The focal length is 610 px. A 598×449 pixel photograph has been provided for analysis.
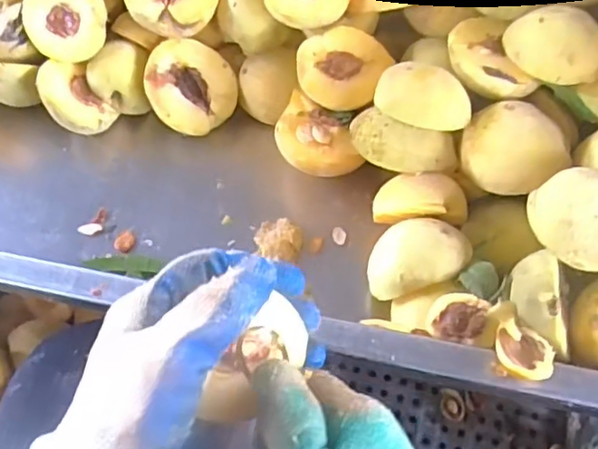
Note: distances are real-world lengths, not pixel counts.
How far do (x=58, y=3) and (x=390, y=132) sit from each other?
283mm

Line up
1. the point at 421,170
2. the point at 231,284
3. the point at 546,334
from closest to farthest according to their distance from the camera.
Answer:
the point at 231,284 → the point at 546,334 → the point at 421,170

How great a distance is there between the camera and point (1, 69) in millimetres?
487

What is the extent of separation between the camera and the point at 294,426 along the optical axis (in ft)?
0.807

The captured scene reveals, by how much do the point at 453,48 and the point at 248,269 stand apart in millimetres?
238

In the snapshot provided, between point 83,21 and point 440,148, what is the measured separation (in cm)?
29.1

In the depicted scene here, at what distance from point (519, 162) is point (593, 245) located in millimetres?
71

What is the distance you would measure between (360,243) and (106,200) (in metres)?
0.198

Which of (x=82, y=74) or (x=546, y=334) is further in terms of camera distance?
(x=82, y=74)

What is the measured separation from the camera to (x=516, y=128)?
0.379 m

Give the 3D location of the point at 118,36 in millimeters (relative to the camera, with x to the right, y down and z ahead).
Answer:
(-149, -155, 504)

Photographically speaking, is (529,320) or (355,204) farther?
(355,204)

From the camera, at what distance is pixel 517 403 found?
334 mm

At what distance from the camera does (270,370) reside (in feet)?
0.845

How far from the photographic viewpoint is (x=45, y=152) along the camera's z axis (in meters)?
0.518

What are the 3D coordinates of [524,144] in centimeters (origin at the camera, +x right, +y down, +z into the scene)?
(13.9, -5.0, 37.8)

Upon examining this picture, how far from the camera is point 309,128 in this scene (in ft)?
1.428

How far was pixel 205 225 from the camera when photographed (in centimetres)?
45.0

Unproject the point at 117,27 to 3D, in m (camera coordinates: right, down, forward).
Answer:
(-0.149, -0.162, 0.502)

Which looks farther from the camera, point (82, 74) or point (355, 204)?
point (82, 74)

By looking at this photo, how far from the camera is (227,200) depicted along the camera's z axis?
466mm

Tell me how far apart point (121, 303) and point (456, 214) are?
22.1cm

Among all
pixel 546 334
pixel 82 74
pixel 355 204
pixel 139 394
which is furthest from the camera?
pixel 82 74
